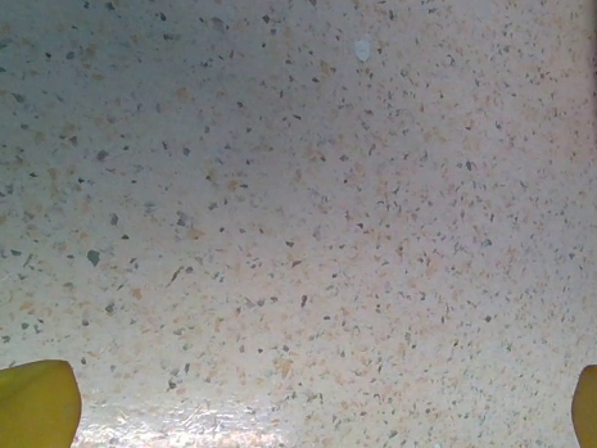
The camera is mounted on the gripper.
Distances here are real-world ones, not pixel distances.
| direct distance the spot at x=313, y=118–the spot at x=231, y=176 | 3.7cm |
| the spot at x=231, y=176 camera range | 16.1cm |
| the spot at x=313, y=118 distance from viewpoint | 17.4cm |
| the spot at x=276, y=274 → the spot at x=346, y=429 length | 7.2cm |
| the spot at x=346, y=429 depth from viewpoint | 19.6cm |
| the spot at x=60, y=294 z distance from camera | 14.0cm |
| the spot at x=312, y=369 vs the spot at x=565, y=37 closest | the spot at x=312, y=369 |
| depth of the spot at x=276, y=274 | 17.3cm |
